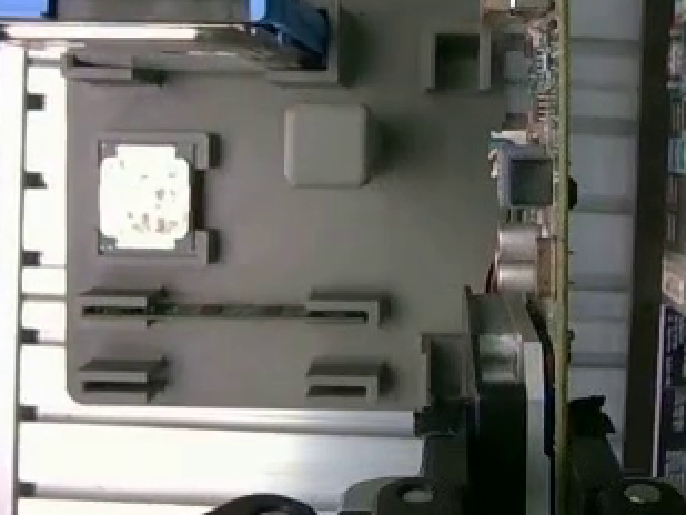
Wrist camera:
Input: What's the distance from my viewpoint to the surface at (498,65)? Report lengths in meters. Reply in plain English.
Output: The range from the camera to the surface at (498,65) is 0.423 metres.
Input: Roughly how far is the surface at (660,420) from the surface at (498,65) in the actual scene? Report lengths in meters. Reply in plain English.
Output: A string stretched from the surface at (660,420) to the surface at (498,65) would measure 0.193 metres.
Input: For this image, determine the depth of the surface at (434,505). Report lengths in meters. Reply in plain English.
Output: The surface at (434,505) sits 0.109 metres from the camera.
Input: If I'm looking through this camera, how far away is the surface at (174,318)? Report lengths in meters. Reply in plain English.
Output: Seen from the camera, the surface at (174,318) lies at a depth of 0.433 metres.
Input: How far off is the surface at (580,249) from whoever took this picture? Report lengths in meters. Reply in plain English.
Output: Along the camera's viewing axis, the surface at (580,249) is 0.434 metres out.
